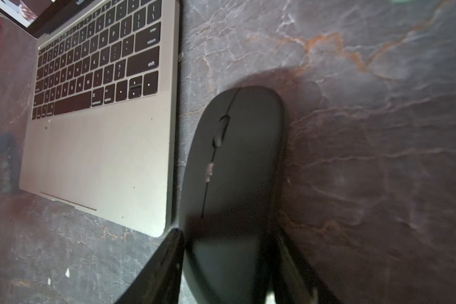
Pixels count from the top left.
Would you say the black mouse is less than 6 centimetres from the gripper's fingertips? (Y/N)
Y
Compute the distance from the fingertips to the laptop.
23.8 centimetres
